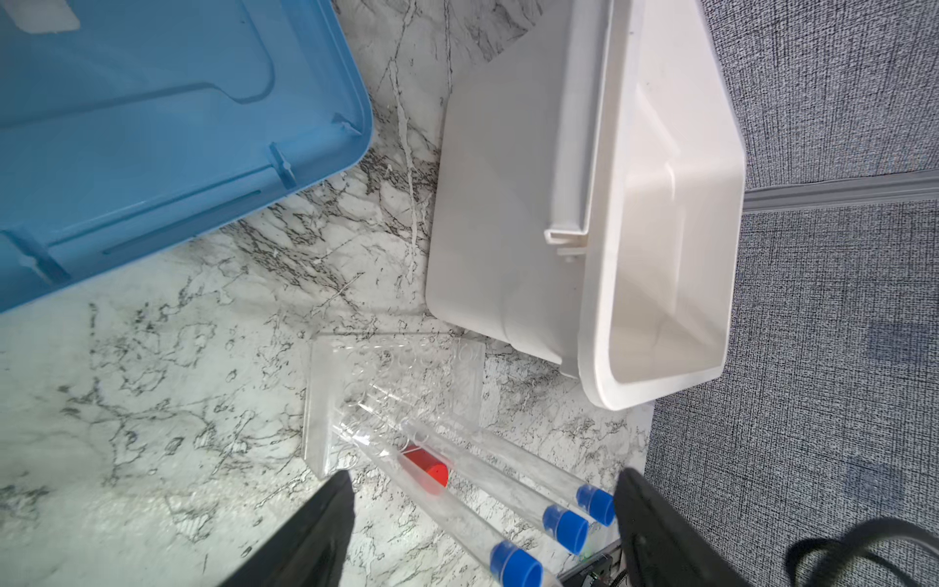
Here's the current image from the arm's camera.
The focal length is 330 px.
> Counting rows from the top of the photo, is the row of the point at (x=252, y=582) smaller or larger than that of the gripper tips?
larger
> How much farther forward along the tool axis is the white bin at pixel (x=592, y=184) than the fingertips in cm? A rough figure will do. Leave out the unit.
7
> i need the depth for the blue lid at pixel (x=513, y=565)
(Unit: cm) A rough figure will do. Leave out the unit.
14
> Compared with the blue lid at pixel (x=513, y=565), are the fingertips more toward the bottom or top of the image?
top
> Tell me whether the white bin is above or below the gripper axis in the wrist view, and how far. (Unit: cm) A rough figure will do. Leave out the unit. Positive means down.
-7
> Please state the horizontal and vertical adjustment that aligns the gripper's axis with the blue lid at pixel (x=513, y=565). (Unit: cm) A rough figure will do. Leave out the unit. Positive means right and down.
+1, +6
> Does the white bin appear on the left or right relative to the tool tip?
right
